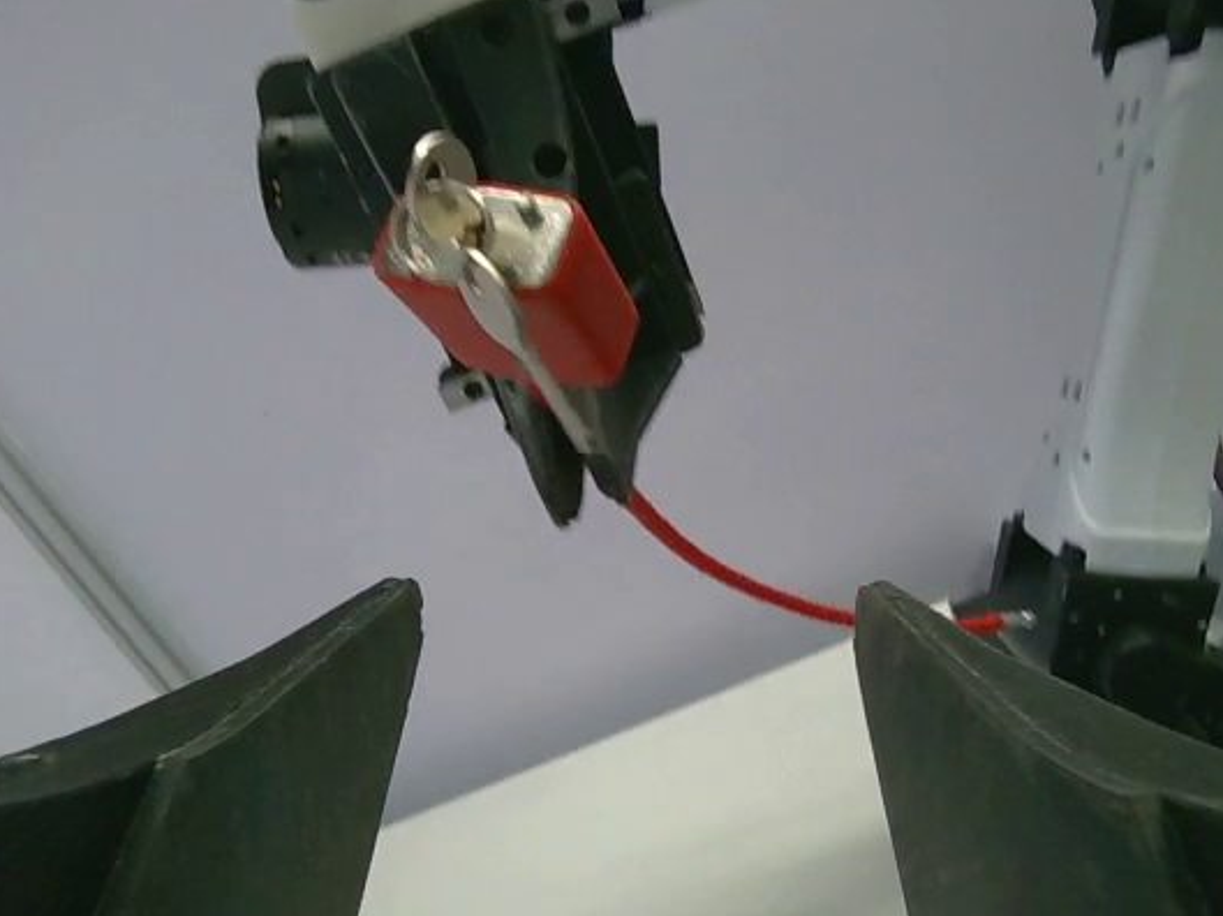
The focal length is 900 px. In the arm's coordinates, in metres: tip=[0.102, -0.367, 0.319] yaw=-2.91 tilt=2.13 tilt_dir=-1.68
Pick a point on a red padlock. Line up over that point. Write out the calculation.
Red padlock: pixel (546, 250)
Spot straight below the gripper: (635, 597)
Gap right in the picture ≈ 0.016 m, after correcting for the viewing angle (in raw pixels, the point is left of the landing spot)
Gap up in the picture ≈ -0.008 m, after correcting for the viewing angle (in raw pixels, the point is above the landing spot)
Picture right, in the arm's axes = (cos(yaw), sin(yaw)) = (cos(-2.91), sin(-2.91)) = (-0.973, -0.230)
Picture up, in the arm's axes = (-sin(yaw), cos(yaw)) = (0.230, -0.973)
Move = gap right * picture right + gap up * picture up = 0.016 * (-0.973, -0.230) + (-0.008) * (0.230, -0.973) = (-0.017, 0.004) m
Target = tip + move = (0.102, -0.367) + (-0.017, 0.004) = (0.085, -0.363) m
Length of the move = sqrt((-0.017)^2 + 0.004^2) = 0.017 m
Already lined up (within 0.02 m)? 0.017 < 0.02, so yes
